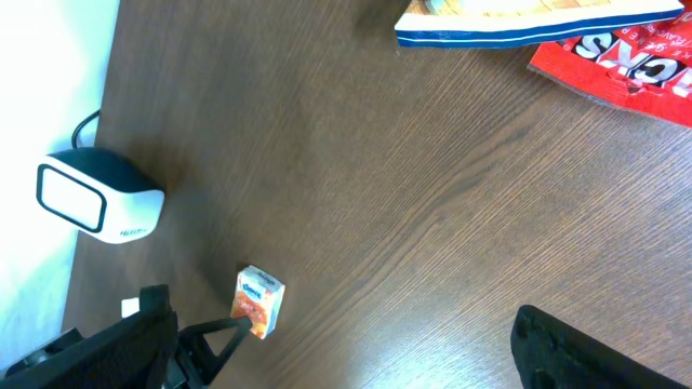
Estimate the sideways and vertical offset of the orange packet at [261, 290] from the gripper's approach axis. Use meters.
To center the orange packet at [261, 290] on the tool axis, the gripper moves 0.097 m to the left and 0.201 m down.

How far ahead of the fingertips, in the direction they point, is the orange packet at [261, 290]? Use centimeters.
Close to 25.3 cm.

